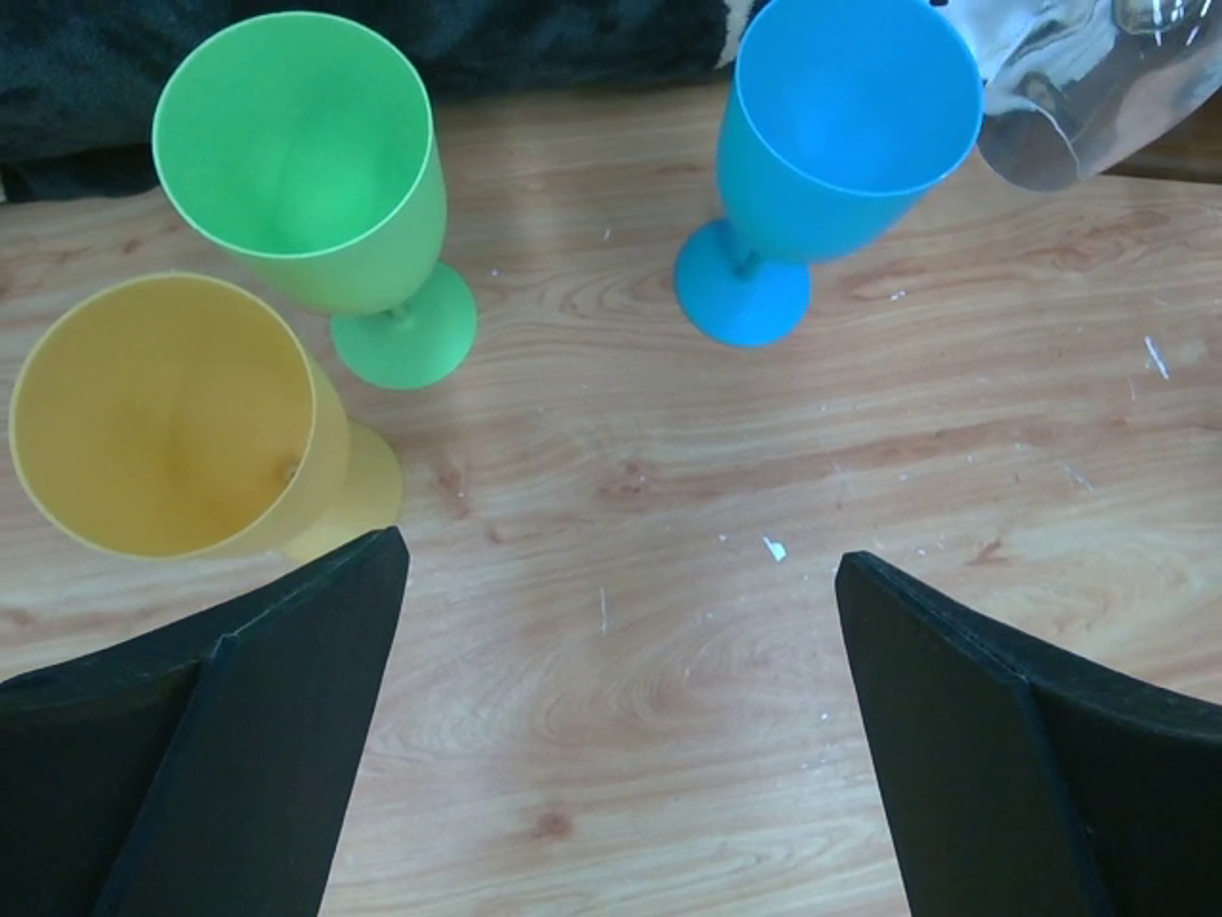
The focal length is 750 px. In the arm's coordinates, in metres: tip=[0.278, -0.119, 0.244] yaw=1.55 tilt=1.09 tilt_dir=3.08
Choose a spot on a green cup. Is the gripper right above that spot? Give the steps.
Green cup: at (294, 138)
Where the gripper would land: (587, 601)
Gap right in the picture: about -0.119 m
Gap up in the picture: about 0.165 m
Picture right, in the arm's axes = (cos(yaw), sin(yaw)) = (cos(1.55), sin(1.55)) = (0.021, 1.000)
Picture up, in the arm's axes = (-sin(yaw), cos(yaw)) = (-1.000, 0.021)
Move = gap right * picture right + gap up * picture up = -0.119 * (0.021, 1.000) + 0.165 * (-1.000, 0.021) = (-0.167, -0.116) m
Goal = tip + move = (0.278, -0.119) + (-0.167, -0.116) = (0.111, -0.235) m
Distance to move = sqrt((-0.167)^2 + (-0.116)^2) = 0.203 m
Lined up (within 0.02 m)? 0.203 >= 0.02, so no
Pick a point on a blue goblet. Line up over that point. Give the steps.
Blue goblet: at (854, 106)
Where the gripper would land: (587, 601)
Gap right in the picture: about 0.099 m
Gap up in the picture: about 0.194 m
Picture right, in the arm's axes = (cos(yaw), sin(yaw)) = (cos(1.55), sin(1.55)) = (0.021, 1.000)
Picture up, in the arm's axes = (-sin(yaw), cos(yaw)) = (-1.000, 0.021)
Move = gap right * picture right + gap up * picture up = 0.099 * (0.021, 1.000) + 0.194 * (-1.000, 0.021) = (-0.192, 0.103) m
Goal = tip + move = (0.278, -0.119) + (-0.192, 0.103) = (0.086, -0.016) m
Distance to move = sqrt((-0.192)^2 + 0.103^2) = 0.218 m
Already lined up (within 0.02 m)? 0.218 >= 0.02, so no
